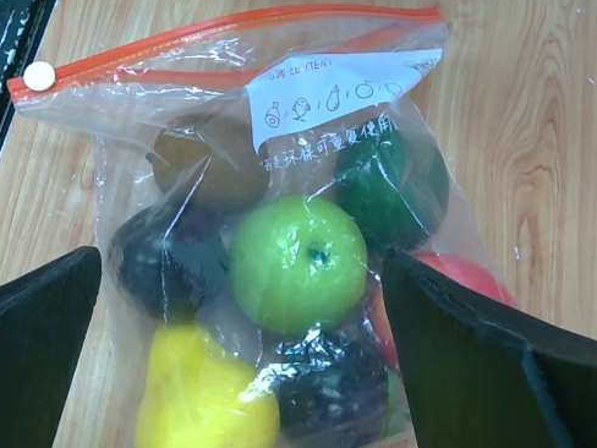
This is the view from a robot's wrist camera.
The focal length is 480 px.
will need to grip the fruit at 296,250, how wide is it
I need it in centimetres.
7.0 centimetres
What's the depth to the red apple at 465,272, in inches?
10.1 inches
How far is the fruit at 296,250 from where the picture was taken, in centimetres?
23.8 centimetres
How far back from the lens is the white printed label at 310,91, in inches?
9.7 inches
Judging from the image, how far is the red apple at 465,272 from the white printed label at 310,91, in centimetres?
12.8 centimetres
